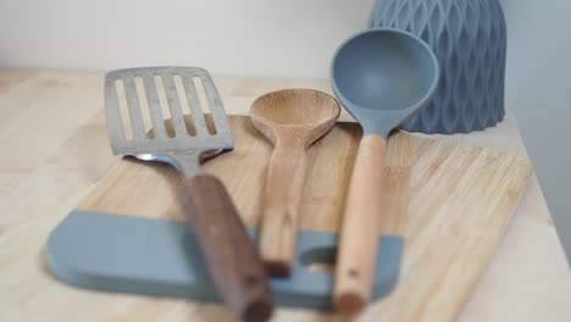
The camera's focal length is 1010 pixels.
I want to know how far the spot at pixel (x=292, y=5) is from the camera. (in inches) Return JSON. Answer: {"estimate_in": 33.3}
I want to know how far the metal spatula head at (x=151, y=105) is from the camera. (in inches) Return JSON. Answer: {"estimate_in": 27.6}
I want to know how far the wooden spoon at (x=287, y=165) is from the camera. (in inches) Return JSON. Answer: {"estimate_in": 25.3}
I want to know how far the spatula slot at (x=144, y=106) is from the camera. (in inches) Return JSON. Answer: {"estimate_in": 31.6}
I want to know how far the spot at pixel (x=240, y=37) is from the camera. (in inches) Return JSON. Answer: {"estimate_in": 34.2}
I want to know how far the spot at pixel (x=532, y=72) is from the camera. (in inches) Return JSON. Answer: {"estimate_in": 33.1}
